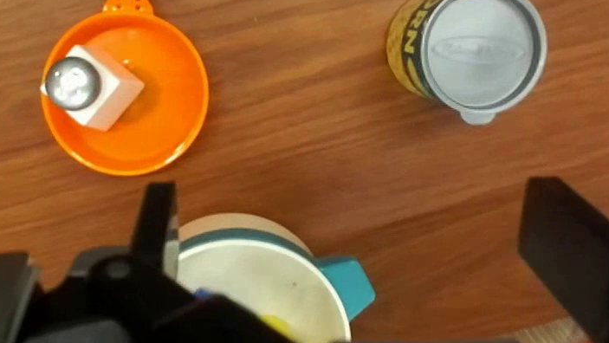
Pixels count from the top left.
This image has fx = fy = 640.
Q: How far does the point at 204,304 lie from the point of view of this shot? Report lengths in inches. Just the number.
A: 3.8
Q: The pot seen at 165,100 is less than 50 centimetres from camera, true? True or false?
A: True.
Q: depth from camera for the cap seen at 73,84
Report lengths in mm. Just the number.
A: 280
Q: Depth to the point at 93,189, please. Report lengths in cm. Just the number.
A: 37.1
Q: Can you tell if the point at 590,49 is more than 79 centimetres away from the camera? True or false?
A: False.
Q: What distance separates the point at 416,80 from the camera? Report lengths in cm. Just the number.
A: 34.0
